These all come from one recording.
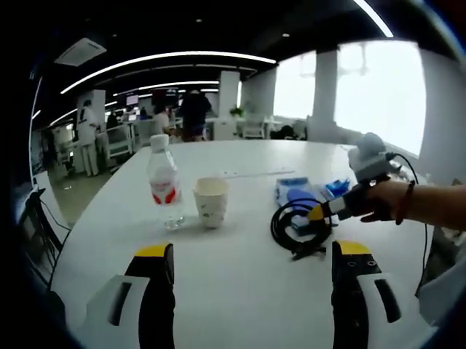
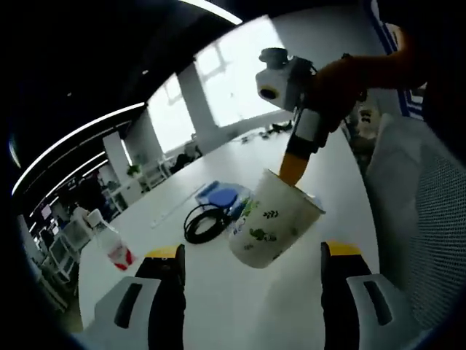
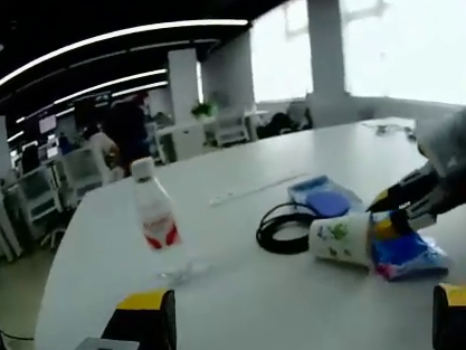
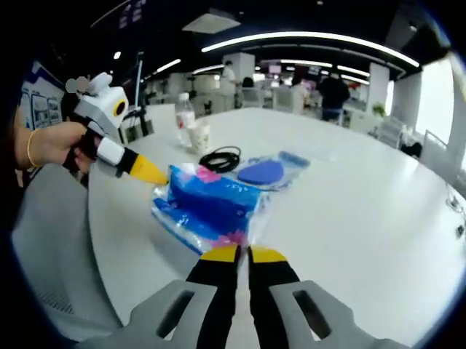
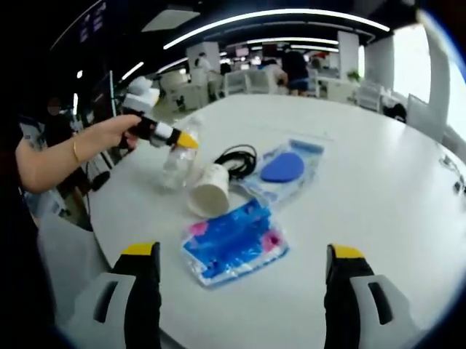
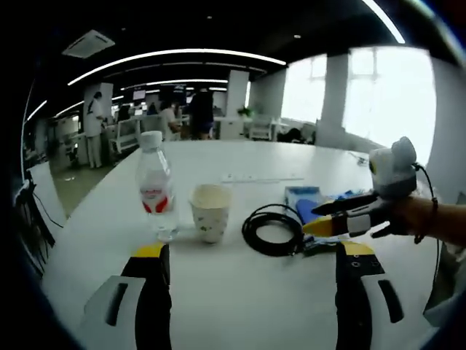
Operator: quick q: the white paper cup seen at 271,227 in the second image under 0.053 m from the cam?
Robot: no
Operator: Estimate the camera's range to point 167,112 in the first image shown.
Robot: It's 2.18 m away.
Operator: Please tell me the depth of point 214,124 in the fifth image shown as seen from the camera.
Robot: Maybe 0.60 m.
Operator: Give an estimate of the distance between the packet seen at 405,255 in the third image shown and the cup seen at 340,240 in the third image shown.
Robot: The distance is about 0.10 m.
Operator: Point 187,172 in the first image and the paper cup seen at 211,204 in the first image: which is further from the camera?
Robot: It would be point 187,172 in the first image.
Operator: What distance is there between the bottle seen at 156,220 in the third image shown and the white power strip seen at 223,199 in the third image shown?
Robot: Straight line: 0.31 m.
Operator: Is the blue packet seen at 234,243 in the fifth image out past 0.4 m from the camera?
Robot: no
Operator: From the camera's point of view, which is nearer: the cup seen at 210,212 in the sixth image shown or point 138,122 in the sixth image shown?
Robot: The cup seen at 210,212 in the sixth image shown, it seems.
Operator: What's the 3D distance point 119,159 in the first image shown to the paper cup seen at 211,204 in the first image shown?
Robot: That's roughly 3.25 m.
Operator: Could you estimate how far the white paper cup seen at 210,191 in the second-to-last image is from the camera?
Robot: It's about 0.23 m away.
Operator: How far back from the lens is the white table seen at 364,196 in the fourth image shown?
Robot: The white table seen at 364,196 in the fourth image shown sits about 0.27 m away.
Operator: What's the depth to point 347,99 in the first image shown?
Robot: Roughly 2.02 m from the viewpoint.
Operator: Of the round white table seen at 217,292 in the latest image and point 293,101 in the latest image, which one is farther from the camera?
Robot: Probably point 293,101 in the latest image.
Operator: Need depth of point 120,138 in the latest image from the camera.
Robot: Estimated at 2.01 m.
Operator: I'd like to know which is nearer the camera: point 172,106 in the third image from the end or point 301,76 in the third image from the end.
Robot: point 172,106 in the third image from the end
